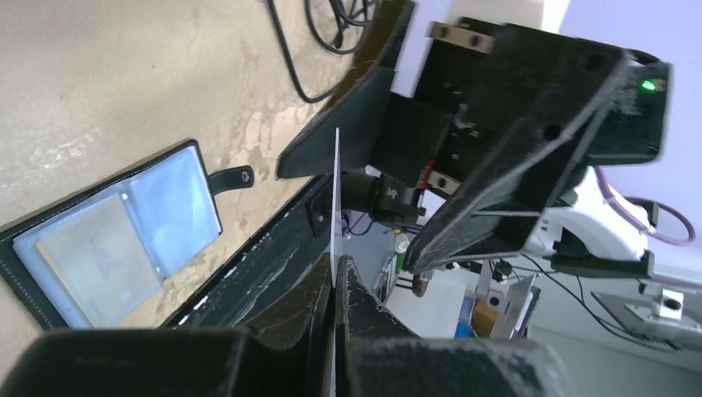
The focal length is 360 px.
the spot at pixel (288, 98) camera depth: 43.4 centimeters
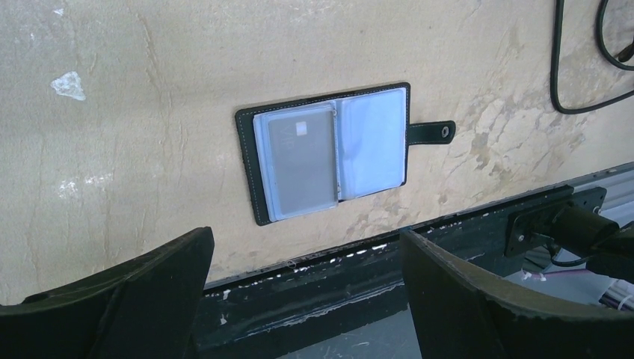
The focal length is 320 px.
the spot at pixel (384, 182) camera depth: 31.7 centimeters
